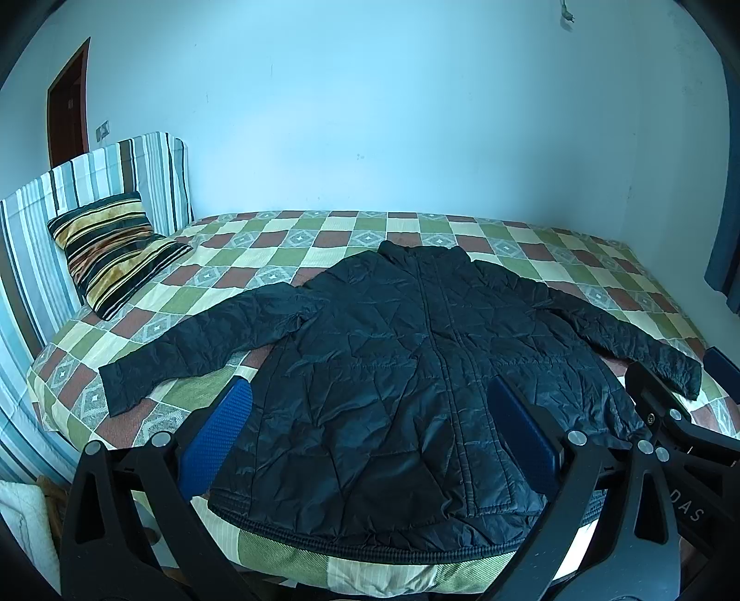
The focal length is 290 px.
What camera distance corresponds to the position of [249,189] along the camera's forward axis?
106.0 cm

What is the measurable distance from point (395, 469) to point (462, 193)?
0.966 metres

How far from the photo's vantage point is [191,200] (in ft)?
3.635

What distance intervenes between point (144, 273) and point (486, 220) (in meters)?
1.167

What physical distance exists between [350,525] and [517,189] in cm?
111.6

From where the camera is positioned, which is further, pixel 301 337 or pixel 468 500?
pixel 301 337

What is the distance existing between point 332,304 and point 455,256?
33.1 cm

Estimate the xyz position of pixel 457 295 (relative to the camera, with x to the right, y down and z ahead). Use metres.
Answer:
(0.177, -0.007, 0.549)

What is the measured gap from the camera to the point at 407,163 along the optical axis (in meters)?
0.941

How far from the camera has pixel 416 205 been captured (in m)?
1.013

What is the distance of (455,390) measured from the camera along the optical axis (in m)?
0.328

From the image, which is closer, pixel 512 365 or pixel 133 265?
pixel 512 365

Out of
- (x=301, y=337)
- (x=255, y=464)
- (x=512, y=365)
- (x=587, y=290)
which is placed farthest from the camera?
(x=587, y=290)

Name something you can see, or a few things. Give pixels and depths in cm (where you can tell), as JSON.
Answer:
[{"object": "striped headboard", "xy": [93, 171]}, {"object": "checked bedspread", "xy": [324, 236], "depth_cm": 82.5}, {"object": "black jacket", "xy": [416, 370], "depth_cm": 36.3}, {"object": "striped pillow", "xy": [111, 250]}]

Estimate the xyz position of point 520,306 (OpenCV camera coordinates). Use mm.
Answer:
(302, 17, 508)

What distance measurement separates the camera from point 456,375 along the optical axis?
35.0cm

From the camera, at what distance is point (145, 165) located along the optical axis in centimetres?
76.4

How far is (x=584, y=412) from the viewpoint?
28.7cm
